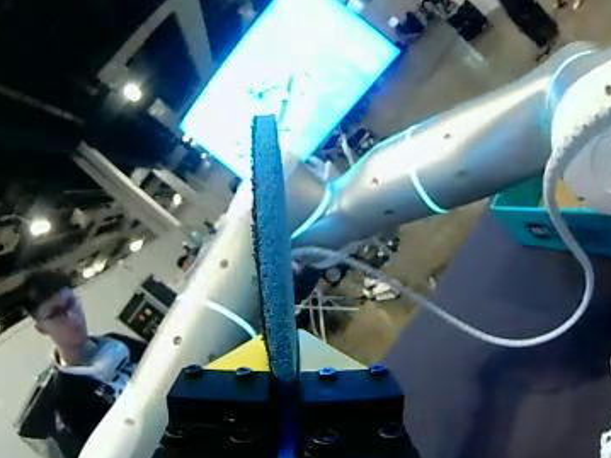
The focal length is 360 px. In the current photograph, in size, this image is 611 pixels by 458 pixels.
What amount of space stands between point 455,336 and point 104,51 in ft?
19.363

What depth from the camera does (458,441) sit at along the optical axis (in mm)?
549

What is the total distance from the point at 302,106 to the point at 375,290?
1671mm

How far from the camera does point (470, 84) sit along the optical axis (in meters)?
3.774

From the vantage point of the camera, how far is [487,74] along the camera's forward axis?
3.487m

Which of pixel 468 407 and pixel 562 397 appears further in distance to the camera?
pixel 468 407

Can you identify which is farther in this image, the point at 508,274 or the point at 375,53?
the point at 375,53

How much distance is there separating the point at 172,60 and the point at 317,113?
547.6 cm

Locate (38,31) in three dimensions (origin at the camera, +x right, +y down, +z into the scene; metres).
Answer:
(-3.469, -2.505, 3.156)

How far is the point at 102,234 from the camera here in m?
6.188

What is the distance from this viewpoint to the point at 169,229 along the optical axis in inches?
234.27

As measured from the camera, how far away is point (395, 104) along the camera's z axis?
5621 millimetres

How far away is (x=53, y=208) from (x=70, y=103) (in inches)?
79.80

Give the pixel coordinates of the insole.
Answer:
(269, 227)

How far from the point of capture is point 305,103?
5.501 feet

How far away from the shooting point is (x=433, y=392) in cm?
70.5

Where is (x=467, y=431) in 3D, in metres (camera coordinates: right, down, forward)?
(0.307, 0.387, 0.551)

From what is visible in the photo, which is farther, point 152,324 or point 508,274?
point 152,324
